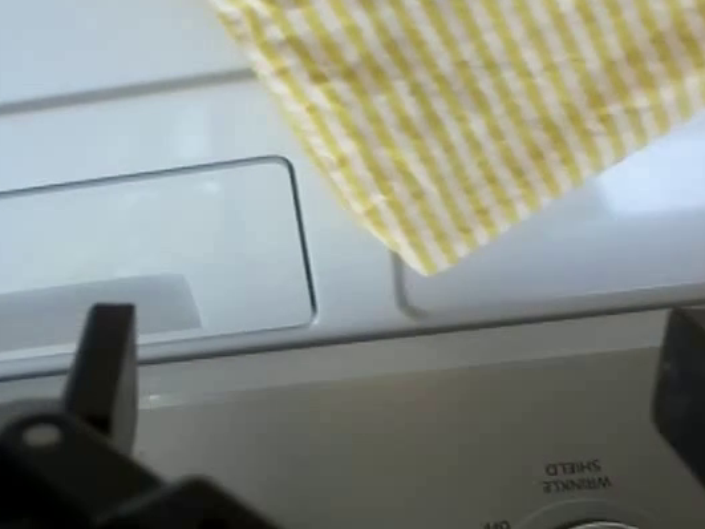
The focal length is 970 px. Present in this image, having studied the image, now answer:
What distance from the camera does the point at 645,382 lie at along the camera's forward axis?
1.371ft

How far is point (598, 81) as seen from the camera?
30.9cm

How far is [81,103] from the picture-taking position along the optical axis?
1.146 feet

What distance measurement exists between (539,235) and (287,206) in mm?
102

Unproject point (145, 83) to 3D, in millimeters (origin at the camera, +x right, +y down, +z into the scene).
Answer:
(-75, -66, 346)

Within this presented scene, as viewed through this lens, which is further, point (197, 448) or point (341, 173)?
point (197, 448)

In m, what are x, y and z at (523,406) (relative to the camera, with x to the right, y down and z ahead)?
(0.068, 0.058, 0.415)

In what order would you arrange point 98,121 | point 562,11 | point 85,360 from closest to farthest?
point 85,360, point 562,11, point 98,121

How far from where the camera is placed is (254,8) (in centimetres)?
27.4

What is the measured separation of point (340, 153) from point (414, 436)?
0.154 metres

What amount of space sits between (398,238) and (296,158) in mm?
67

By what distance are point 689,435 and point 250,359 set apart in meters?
0.288

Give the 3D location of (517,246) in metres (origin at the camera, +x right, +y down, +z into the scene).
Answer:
(0.065, -0.007, 0.406)

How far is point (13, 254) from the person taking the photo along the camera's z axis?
0.387 metres

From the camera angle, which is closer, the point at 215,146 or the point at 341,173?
the point at 341,173

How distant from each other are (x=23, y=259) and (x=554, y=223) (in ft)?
0.705

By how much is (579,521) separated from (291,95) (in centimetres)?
21.3

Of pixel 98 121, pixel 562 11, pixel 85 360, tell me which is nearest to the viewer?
pixel 85 360

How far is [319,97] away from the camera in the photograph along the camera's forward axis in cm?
29.2

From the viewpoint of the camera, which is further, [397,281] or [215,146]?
[397,281]

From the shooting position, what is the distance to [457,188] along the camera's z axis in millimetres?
319

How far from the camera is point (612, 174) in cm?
38.8

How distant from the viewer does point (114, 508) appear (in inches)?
3.67
